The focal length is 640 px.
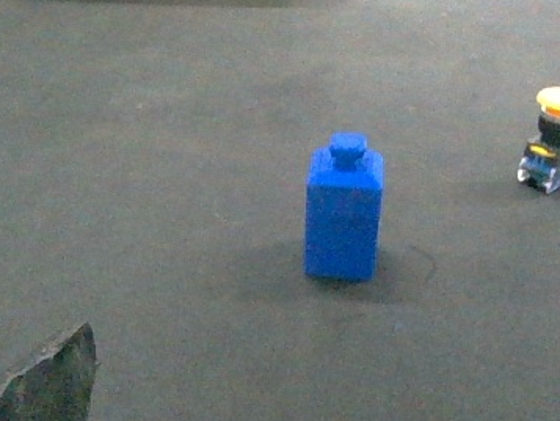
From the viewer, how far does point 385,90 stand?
719 mm

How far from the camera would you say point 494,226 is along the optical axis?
18.35 inches

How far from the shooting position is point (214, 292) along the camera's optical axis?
40.1cm

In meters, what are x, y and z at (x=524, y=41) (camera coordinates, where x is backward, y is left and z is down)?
(-0.904, -0.353, -0.244)

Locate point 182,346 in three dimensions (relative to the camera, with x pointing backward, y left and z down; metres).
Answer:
(-0.361, 0.055, 0.077)

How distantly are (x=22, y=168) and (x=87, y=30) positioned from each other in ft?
1.392

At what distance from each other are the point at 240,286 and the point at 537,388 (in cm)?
18.4

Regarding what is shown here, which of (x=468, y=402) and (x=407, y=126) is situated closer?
(x=468, y=402)

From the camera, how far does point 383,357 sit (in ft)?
1.161

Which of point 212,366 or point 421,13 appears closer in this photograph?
point 212,366

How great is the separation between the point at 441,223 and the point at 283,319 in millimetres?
157

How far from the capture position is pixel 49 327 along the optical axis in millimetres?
375

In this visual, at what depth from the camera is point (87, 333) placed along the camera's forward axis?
10.1 centimetres

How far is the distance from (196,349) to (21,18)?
77.4cm

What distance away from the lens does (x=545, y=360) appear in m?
0.353

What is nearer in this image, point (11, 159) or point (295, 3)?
point (11, 159)

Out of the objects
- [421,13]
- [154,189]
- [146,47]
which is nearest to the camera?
[154,189]

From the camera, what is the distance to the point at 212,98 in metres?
0.686

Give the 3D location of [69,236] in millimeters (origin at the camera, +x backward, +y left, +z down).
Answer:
(-458, 150, 19)

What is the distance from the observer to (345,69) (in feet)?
2.556

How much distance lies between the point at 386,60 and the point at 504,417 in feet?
1.898

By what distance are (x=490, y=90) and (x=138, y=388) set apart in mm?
555

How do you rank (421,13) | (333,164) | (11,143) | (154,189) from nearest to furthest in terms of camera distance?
1. (333,164)
2. (154,189)
3. (11,143)
4. (421,13)
